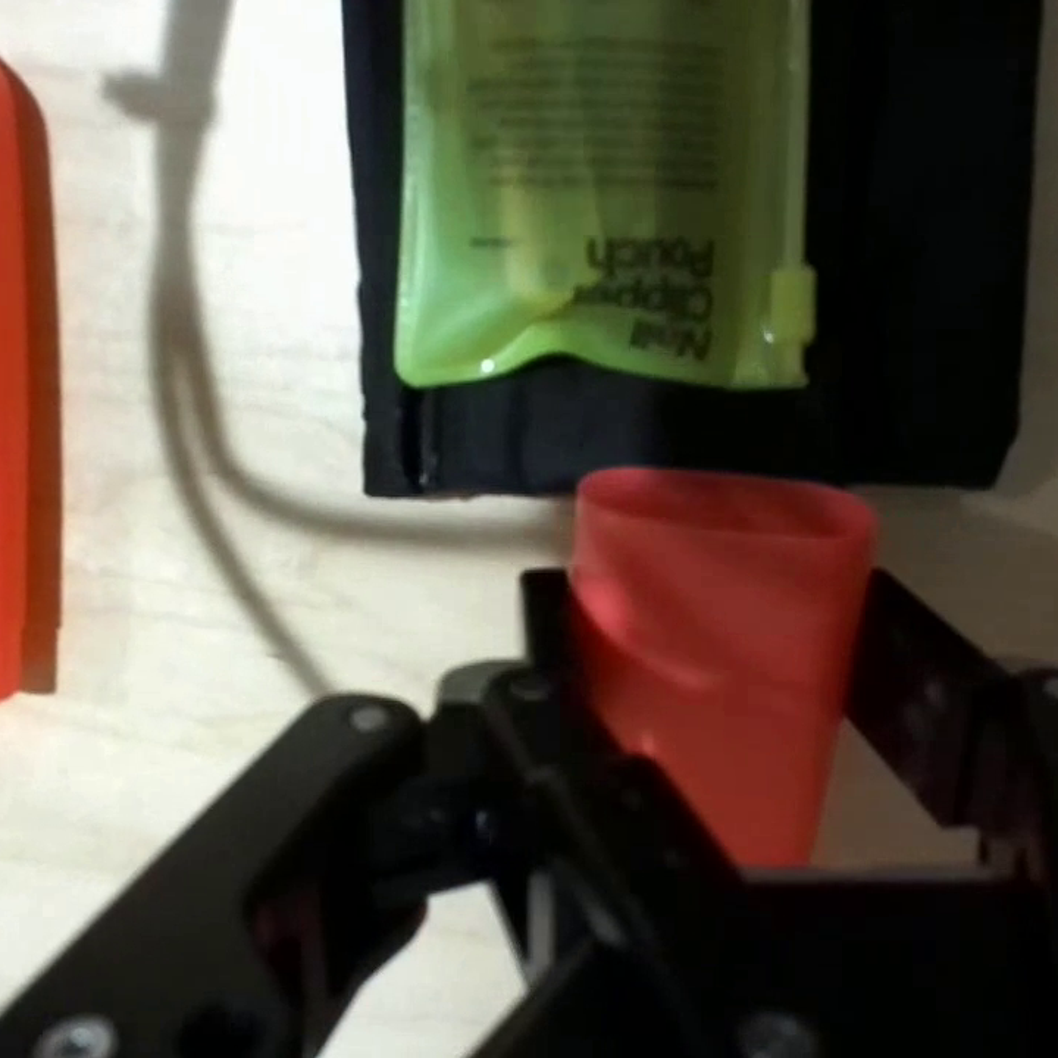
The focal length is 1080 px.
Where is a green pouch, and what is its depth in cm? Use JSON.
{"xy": [601, 112], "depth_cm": 14.6}
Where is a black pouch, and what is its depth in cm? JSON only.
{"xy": [920, 127], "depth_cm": 15.9}
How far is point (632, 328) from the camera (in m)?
0.15
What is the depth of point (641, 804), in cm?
9.7
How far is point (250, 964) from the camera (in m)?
0.09
